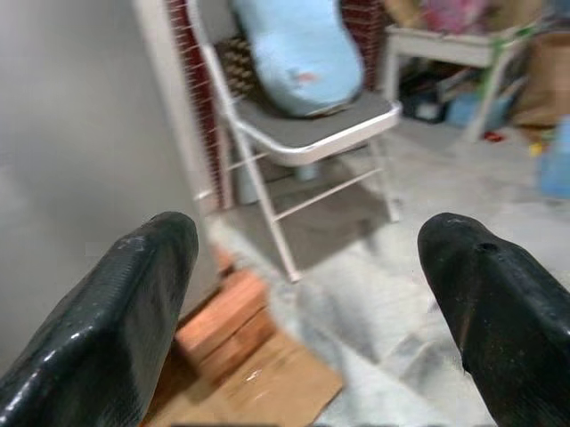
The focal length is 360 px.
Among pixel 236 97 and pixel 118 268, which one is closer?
pixel 118 268

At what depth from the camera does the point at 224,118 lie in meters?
0.998

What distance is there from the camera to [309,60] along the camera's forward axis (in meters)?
0.896

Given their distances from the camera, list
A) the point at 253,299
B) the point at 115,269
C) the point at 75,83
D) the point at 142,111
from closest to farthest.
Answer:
the point at 115,269 < the point at 75,83 < the point at 142,111 < the point at 253,299

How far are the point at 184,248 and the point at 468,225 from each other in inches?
2.80

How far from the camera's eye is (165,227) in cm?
8.5

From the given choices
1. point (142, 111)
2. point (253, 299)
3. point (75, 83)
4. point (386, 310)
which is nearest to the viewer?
point (75, 83)

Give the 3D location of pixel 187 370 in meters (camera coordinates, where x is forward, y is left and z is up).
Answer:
(0.886, 0.246, -0.384)

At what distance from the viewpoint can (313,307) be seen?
990 mm

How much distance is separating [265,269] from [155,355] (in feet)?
3.400

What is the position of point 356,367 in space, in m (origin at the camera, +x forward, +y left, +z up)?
(0.863, -0.164, -0.367)

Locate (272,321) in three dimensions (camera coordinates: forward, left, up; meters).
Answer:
(0.907, 0.039, -0.269)

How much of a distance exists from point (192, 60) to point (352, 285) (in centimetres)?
75.8

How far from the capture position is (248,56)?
101.8 cm

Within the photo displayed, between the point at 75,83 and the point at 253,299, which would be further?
the point at 253,299

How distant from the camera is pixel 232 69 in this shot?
3.446 feet

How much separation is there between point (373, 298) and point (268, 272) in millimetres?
313

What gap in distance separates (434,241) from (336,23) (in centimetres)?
100.4

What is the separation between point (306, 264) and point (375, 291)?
0.709ft

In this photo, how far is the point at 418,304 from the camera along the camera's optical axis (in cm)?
97.4

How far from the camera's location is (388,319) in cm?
94.8

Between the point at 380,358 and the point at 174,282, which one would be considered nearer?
the point at 174,282

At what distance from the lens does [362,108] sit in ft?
3.115
